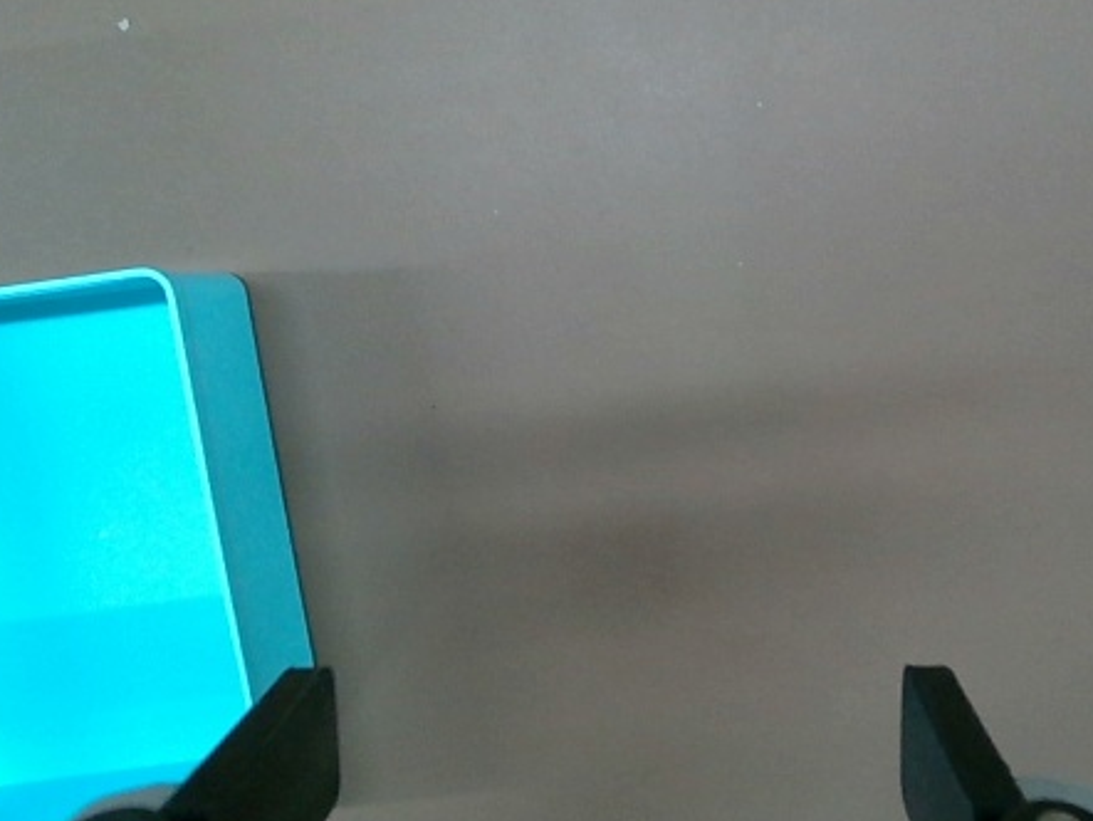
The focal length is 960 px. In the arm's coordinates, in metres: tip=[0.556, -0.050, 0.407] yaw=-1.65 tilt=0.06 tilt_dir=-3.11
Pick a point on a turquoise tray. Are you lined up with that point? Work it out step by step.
Turquoise tray: at (231, 485)
Spot straight below the gripper: (661, 323)
Gap right in the picture: about -0.225 m
Gap up in the picture: about -0.069 m
Picture right, in the arm's axes = (cos(yaw), sin(yaw)) = (cos(-1.65), sin(-1.65)) = (-0.079, -0.997)
Picture up, in the arm's axes = (-sin(yaw), cos(yaw)) = (0.997, -0.079)
Move = gap right * picture right + gap up * picture up = -0.225 * (-0.079, -0.997) + (-0.069) * (0.997, -0.079) = (-0.051, 0.230) m
New position = tip + move = (0.556, -0.050) + (-0.051, 0.230) = (0.505, 0.180) m
Distance to move = sqrt((-0.051)^2 + 0.230^2) = 0.236 m
Lined up (within 0.02 m)? 0.236 >= 0.02, so no
